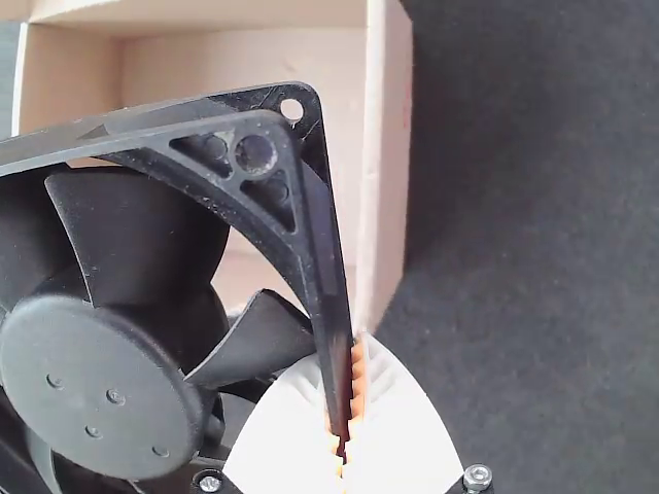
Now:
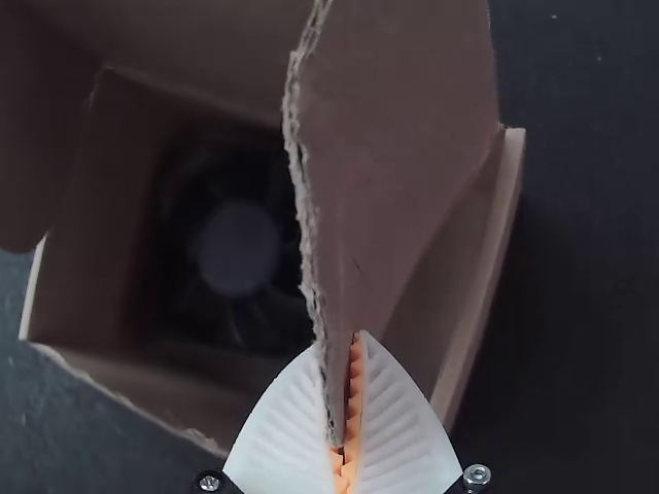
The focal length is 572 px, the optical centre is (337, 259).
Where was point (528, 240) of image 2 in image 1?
[432, 74]
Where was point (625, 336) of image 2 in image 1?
[540, 149]
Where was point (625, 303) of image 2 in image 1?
[534, 119]
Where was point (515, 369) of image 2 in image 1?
[441, 190]
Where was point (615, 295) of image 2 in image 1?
[523, 114]
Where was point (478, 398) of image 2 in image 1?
[413, 220]
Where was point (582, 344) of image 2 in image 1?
[499, 160]
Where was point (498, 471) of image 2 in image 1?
[446, 285]
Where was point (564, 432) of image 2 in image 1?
[499, 242]
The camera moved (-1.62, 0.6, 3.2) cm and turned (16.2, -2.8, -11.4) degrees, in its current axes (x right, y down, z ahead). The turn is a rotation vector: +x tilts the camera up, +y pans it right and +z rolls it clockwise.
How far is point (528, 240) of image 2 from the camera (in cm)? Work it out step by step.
Match in image 1: (432, 74)
Lens distortion: too large to triangulate
Depth by eye ≈ 24.3 cm
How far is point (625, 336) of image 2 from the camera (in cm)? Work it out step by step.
Match in image 1: (540, 149)
Lens distortion: too large to triangulate
Depth by eye ≈ 22.2 cm
